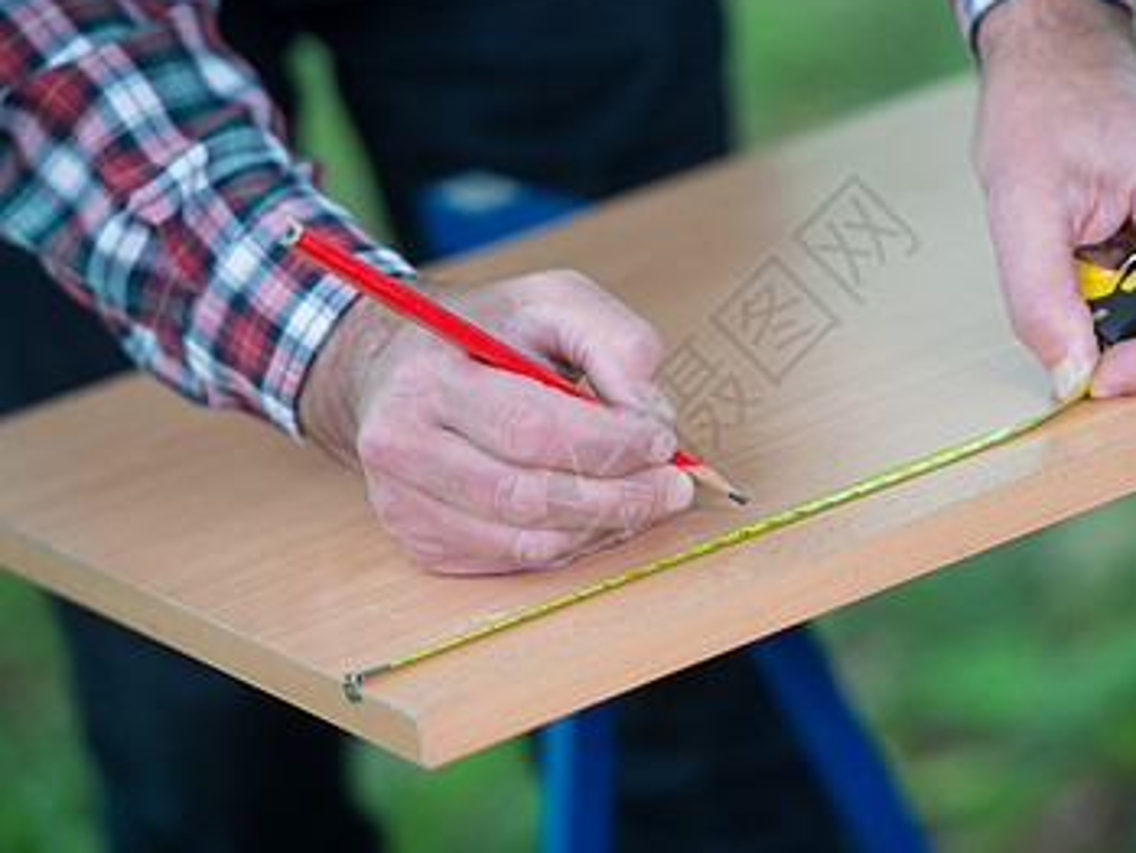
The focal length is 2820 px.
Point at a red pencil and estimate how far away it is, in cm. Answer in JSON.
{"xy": [460, 330], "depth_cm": 94.7}
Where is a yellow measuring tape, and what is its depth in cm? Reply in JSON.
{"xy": [720, 538], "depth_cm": 95.7}
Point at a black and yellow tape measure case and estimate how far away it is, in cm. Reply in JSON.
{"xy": [1121, 294], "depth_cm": 101.6}
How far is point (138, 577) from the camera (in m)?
1.028
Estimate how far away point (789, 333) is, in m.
1.137
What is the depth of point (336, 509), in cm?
105.9
